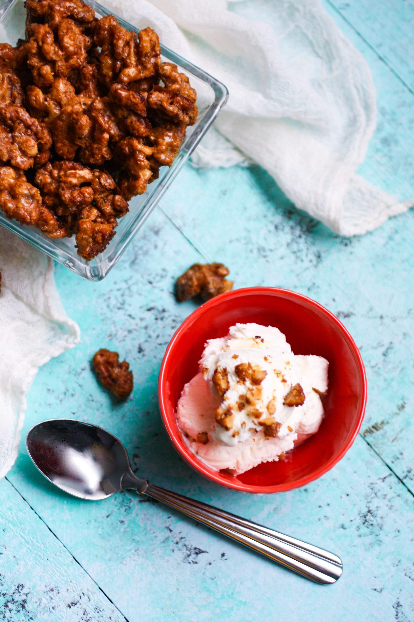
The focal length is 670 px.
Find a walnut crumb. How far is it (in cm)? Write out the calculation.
Pixel: (113, 373)
Edges: (98, 350), (128, 395)
Span in the image = sqrt((128 - 98)^2 + (395 - 350)^2) = 54 px
Physical span: about 2.8 cm
Depth = focal length * physical span / span in the image = 670 * 2.8 / 54 = 34.7 cm
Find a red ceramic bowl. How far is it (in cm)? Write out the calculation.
Pixel: (303, 341)
Edges: (199, 308), (344, 451)
Span in the image = sqrt((344 - 199)^2 + (451 - 308)^2) = 204 px
Physical span: about 9.8 cm
Depth = focal length * physical span / span in the image = 670 * 9.8 / 204 = 32.2 cm
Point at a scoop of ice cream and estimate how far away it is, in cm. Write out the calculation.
Pixel: (251, 398)
Edges: (192, 448), (316, 356)
Span in the image = sqrt((316 - 192)^2 + (448 - 356)^2) = 154 px
Physical span: about 7.0 cm
Depth = focal length * physical span / span in the image = 670 * 7.0 / 154 = 30.5 cm
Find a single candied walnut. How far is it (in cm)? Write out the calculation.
Pixel: (125, 52)
Edges: (95, 32), (156, 72)
Span in the image = sqrt((156 - 95)^2 + (72 - 32)^2) = 73 px
Physical span: about 3.2 cm
Depth = focal length * physical span / span in the image = 670 * 3.2 / 73 = 29.4 cm
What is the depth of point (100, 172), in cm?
29.7
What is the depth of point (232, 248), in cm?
36.8
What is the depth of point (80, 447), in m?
0.34
